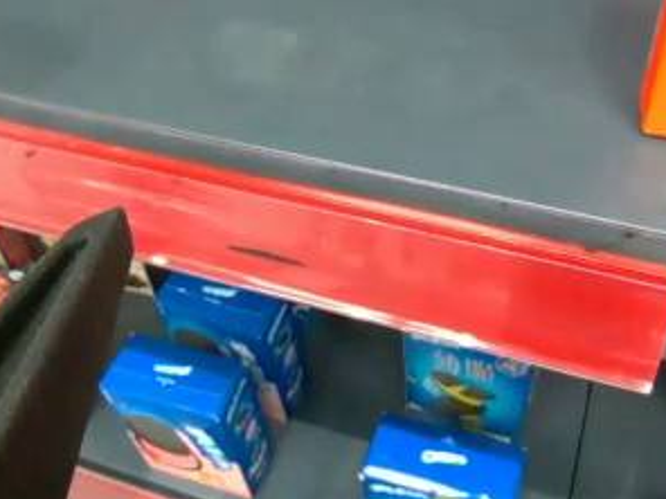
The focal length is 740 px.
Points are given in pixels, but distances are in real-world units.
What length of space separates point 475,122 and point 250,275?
0.09m

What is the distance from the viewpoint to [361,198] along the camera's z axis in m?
0.23

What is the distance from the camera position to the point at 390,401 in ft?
2.04

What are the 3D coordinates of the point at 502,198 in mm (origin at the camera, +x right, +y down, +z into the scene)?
(51, -15, 220)

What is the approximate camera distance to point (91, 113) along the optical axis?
0.27 meters

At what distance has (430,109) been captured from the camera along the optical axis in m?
0.25

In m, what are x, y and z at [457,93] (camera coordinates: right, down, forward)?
(0.044, -0.054, 0.254)

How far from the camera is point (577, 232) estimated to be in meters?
0.21

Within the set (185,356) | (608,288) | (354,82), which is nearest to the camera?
(608,288)

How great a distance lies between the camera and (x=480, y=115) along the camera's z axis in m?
0.24

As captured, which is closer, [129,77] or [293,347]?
[129,77]

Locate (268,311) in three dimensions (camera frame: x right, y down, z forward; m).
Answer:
(-0.046, 0.045, 0.533)

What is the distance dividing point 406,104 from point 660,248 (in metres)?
0.10

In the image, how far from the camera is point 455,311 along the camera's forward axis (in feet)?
0.78

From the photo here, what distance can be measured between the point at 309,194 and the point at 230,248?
0.132ft

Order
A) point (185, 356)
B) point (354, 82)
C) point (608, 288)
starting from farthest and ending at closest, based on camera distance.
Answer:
point (185, 356), point (354, 82), point (608, 288)

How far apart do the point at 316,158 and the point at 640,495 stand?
460 millimetres

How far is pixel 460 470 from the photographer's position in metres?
0.46

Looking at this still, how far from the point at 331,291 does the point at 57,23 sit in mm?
165

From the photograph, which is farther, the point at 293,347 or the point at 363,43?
the point at 293,347

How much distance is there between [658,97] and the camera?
0.22m

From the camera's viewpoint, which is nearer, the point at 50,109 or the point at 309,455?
the point at 50,109

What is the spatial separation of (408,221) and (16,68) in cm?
16.9
